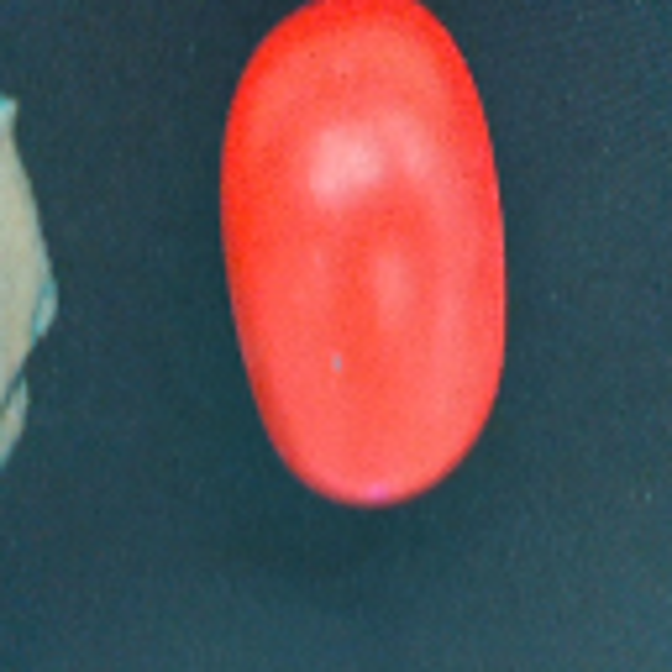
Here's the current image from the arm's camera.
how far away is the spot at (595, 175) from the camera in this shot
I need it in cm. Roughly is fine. About 13 cm.
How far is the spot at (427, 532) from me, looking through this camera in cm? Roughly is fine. About 16 cm.
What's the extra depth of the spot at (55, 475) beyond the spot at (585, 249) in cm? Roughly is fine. About 2 cm.
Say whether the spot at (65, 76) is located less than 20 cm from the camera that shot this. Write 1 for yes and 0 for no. 1
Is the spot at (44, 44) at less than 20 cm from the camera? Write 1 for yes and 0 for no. 1
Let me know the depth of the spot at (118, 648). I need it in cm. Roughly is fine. About 18 cm.
